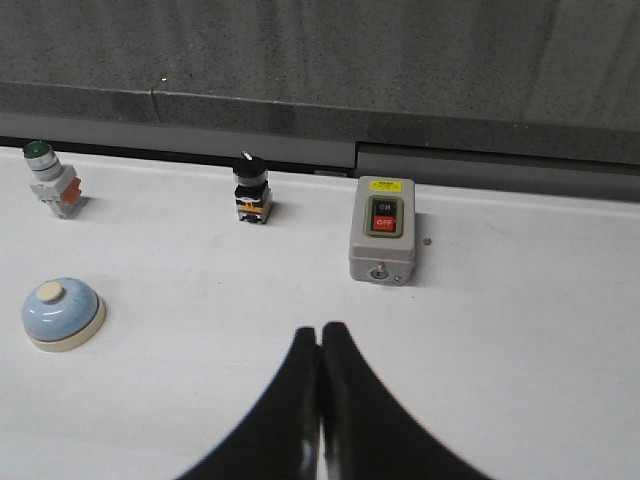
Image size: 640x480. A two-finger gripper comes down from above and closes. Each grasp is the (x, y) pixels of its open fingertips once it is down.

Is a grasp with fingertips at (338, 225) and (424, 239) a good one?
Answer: Yes

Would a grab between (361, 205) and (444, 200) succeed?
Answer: No

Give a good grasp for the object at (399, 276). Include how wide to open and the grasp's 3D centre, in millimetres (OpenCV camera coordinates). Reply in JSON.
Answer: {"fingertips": [[341, 229], [422, 235]], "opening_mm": 79, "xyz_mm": [63, 4, 478]}

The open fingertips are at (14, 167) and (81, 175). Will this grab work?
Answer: Yes

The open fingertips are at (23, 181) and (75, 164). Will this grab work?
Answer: Yes

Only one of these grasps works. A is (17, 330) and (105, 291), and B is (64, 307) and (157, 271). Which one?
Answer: A

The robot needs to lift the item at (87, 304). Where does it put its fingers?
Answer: [[16, 345], [111, 293]]

